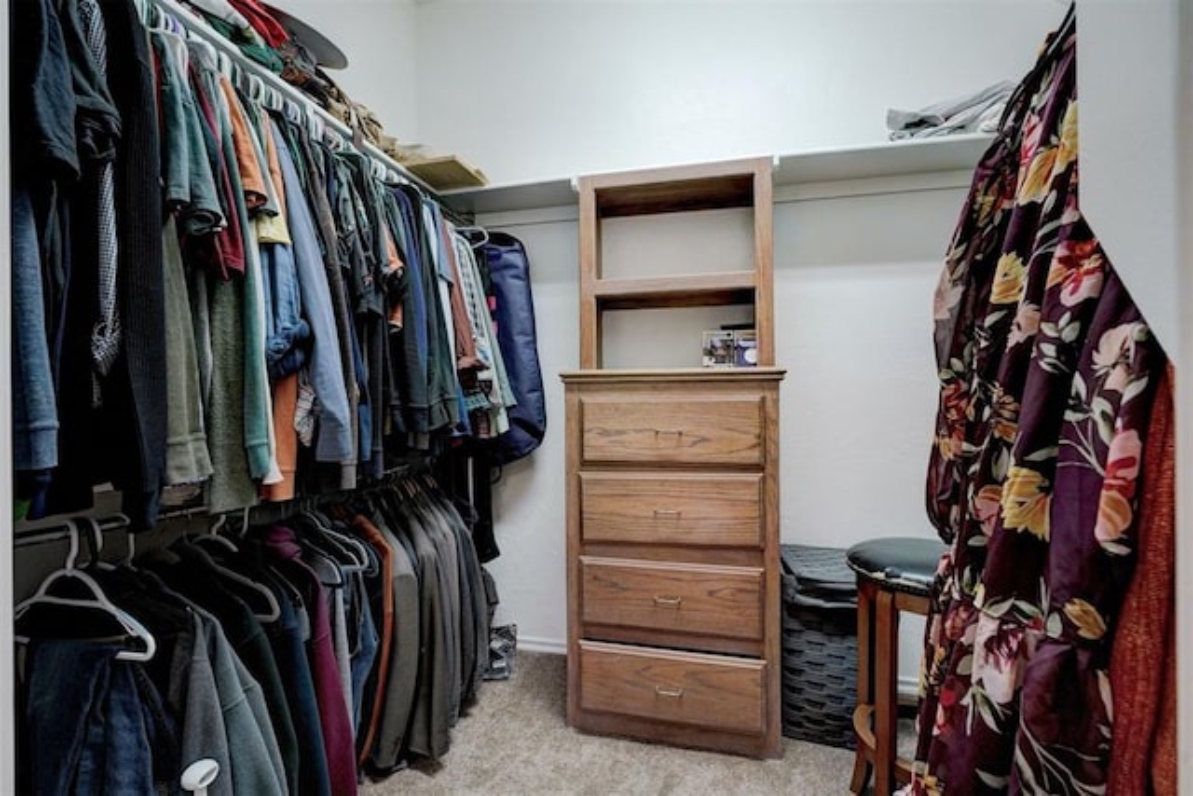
- The wooden dresser at <673, 472> length? Use m. Answer in a sentence.
- Based on the photo, the length of the wooden dresser at <673, 472> is estimated at 1.86 meters.
- So how long's the woven wicker basket at <819, 645>? Use m. Answer in a sentence.
- The longest visible dimension of the woven wicker basket at <819, 645> is 0.64 meters.
- So how long's the wooden drawer front at <673, 686>? Use m. Answer in a sentence.
- In real life, the wooden drawer front at <673, 686> is about 0.59 meters long.
- What is the depth value of the white hanger at <86, 603>? Use m. Answer in a sentence.
- The camera is separated from the white hanger at <86, 603> by 1.37 meters.
- What does the wooden dresser at <673, 472> measure across? Use m. Answer in a sentence.
- In reality, the wooden dresser at <673, 472> is 0.67 meters wide.
- The woven wicker basket at <819, 645> is how far from the camera? Use m. Answer in a sentence.
- The woven wicker basket at <819, 645> sits 2.26 meters from the camera.
